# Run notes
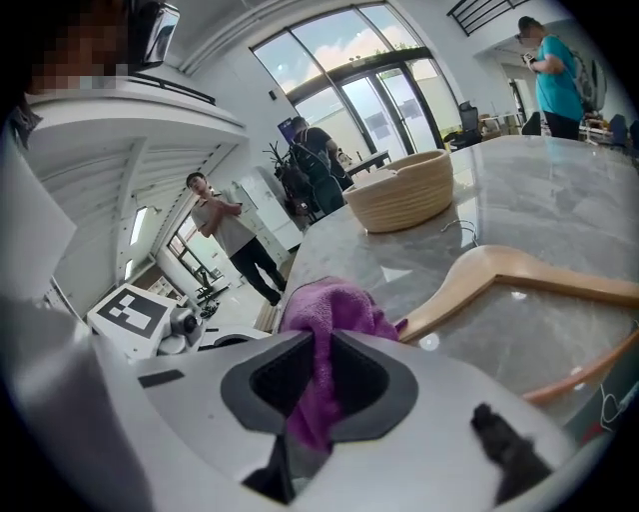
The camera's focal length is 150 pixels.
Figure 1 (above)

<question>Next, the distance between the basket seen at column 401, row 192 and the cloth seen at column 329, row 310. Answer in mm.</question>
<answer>Around 206 mm, point to point.</answer>
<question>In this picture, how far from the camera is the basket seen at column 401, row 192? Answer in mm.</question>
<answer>208 mm from the camera.</answer>
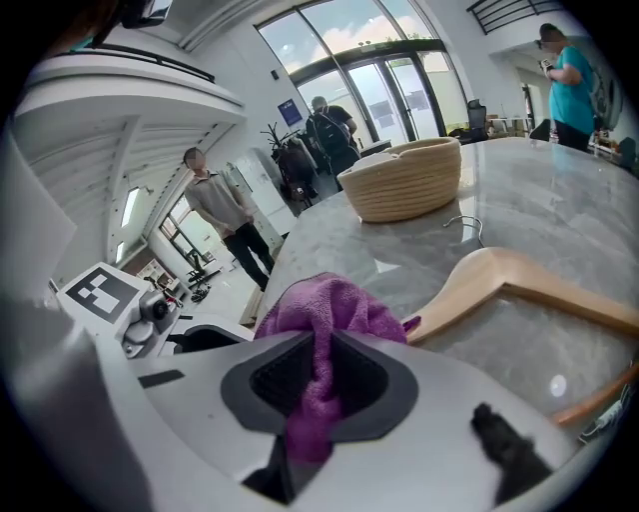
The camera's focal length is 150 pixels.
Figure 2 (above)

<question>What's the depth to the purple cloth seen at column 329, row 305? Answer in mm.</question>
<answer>That's 106 mm.</answer>
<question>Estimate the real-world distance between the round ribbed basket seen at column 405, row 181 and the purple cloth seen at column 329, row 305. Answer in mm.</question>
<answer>My estimate is 188 mm.</answer>
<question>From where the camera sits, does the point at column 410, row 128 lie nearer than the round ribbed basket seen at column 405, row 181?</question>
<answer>No</answer>
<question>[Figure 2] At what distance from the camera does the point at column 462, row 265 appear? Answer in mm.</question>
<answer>Estimated at 116 mm.</answer>
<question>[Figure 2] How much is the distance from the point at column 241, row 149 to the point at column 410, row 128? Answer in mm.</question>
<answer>roughly 3516 mm</answer>
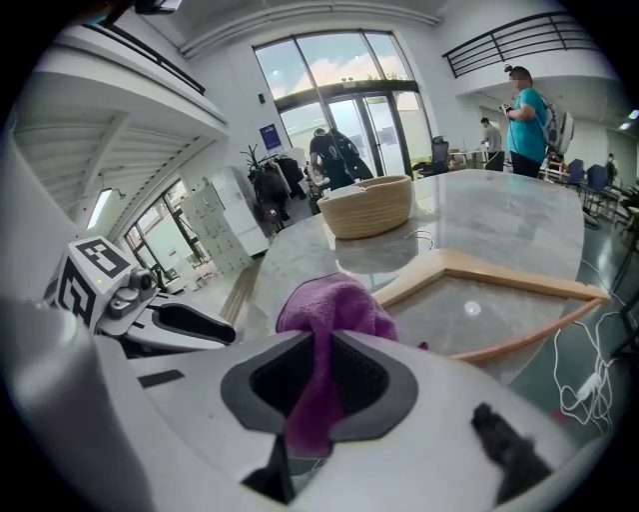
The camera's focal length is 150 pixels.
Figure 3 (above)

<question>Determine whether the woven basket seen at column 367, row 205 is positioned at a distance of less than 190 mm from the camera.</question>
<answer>No</answer>
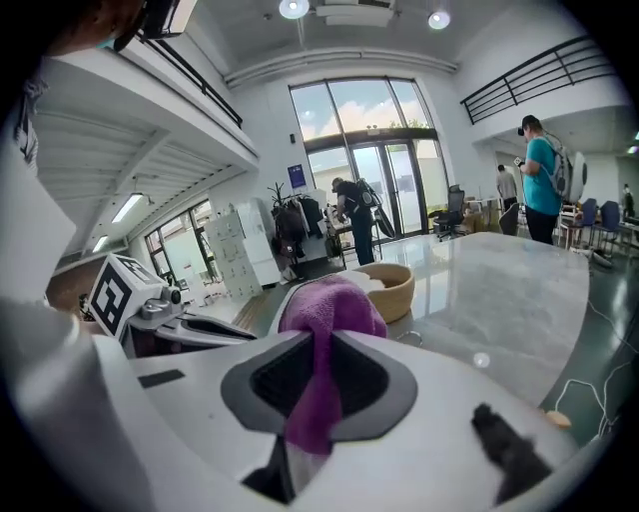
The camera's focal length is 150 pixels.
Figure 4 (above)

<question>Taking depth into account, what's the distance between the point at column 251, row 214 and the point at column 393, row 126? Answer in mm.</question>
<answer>Somewhere around 3988 mm.</answer>
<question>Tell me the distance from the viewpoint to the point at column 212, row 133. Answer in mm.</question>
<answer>1369 mm.</answer>
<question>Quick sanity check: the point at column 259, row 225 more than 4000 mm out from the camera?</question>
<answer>No</answer>
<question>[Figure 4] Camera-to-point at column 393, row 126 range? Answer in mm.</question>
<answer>Looks like 2881 mm.</answer>
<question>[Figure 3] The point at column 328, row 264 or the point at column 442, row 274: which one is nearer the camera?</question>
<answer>That's the point at column 442, row 274.</answer>
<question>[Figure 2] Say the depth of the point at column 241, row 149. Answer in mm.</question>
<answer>Estimated at 2456 mm.</answer>
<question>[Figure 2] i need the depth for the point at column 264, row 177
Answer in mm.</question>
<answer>About 2403 mm from the camera.</answer>
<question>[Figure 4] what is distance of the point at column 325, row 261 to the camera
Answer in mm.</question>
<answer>Roughly 3209 mm.</answer>
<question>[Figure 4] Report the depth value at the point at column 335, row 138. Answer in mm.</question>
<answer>About 2944 mm.</answer>
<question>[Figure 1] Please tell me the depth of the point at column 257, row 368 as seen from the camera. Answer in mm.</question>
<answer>62 mm, roughly.</answer>
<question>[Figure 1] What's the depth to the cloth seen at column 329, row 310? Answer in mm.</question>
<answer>Estimated at 104 mm.</answer>
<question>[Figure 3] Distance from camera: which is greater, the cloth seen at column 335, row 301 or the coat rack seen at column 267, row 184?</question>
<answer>The coat rack, by depth.</answer>
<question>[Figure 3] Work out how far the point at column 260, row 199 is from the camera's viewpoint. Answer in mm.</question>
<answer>It's 2339 mm away.</answer>
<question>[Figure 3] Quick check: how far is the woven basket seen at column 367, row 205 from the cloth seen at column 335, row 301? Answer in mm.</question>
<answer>Best guess: 216 mm.</answer>
